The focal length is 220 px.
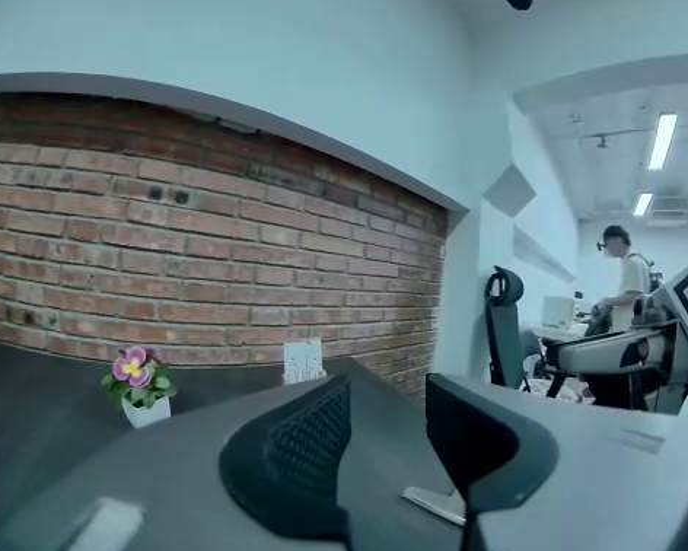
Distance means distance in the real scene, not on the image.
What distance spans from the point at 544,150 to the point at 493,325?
8.302ft

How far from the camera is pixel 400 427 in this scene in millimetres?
385

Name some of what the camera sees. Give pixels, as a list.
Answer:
- clip (433,503)

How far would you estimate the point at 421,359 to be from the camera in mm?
959

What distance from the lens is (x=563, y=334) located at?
112.4 cm

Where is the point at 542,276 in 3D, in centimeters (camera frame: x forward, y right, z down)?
(195.4, 232.2, 1.4)

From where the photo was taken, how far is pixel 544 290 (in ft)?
6.634

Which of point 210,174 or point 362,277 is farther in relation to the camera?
point 362,277

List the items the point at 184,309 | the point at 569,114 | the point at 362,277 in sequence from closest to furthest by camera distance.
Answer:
the point at 184,309, the point at 362,277, the point at 569,114

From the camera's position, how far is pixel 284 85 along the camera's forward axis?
47.6 centimetres

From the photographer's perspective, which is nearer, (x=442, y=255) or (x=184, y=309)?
(x=184, y=309)

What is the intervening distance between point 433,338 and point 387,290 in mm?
396

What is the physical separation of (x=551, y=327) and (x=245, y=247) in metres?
2.127

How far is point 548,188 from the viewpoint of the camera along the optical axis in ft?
5.360

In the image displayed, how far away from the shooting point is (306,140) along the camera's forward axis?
58.0 cm

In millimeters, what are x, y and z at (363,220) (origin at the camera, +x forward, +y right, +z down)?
(774, 67, -196)

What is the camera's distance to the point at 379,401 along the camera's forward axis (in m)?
0.485

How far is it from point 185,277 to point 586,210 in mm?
5591
